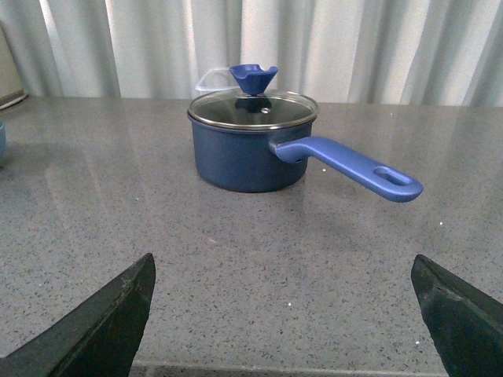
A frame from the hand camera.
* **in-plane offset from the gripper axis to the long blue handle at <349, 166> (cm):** right 6.9 and down 3.7
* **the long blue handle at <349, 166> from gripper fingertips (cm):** 16.9
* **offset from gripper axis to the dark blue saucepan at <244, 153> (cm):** left 1.8 and down 7.2
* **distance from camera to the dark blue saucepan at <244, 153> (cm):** 36.1
